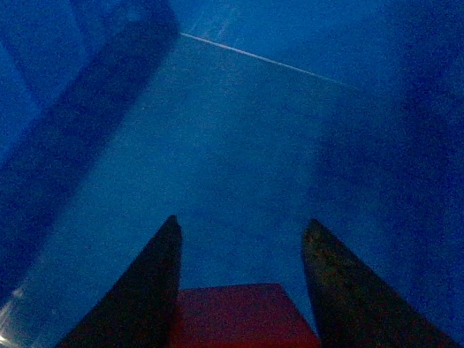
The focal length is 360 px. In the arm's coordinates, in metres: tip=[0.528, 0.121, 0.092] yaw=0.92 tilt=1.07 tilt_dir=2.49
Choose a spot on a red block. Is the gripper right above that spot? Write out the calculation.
Red block: pixel (239, 316)
Going straight down, the gripper lands at: (223, 301)
Error right in the picture ≈ -0.001 m
Error up in the picture ≈ -0.023 m
Picture right, in the arm's axes = (cos(yaw), sin(yaw)) = (cos(0.92), sin(0.92)) = (0.606, 0.796)
Picture up, in the arm's axes = (-sin(yaw), cos(yaw)) = (-0.796, 0.606)
Move = error right × picture right + error up × picture up = -0.001 × (0.606, 0.796) + (-0.023) × (-0.796, 0.606) = (0.018, -0.015) m
New position = tip + move = (0.528, 0.121) + (0.018, -0.015) = (0.546, 0.106) m
Distance to move = √(0.018² + (-0.015)²) = 0.023 m
Lined up (within 0.02 m)? 0.023 ≥ 0.02, so no
